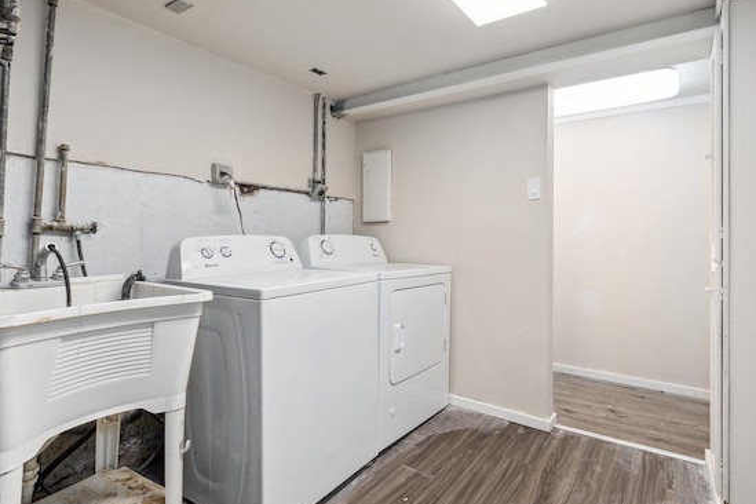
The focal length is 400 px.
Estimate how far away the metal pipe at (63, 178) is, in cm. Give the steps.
Edge pixels: (64, 144), (61, 222)
Actual size: about 31.3 cm
Size in pixels = sqrt((64 - 61)^2 + (222 - 144)^2) = 78 px
Depth = focal length * actual size / size in pixels = 400 * 31.3 / 78 = 160.5 cm
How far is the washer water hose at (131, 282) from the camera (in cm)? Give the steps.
Edge pixels: (143, 273), (120, 299)
Actual size: about 13.8 cm
Size in pixels = sqrt((143 - 120)^2 + (299 - 273)^2) = 35 px
Depth = focal length * actual size / size in pixels = 400 * 13.8 / 35 = 157.7 cm
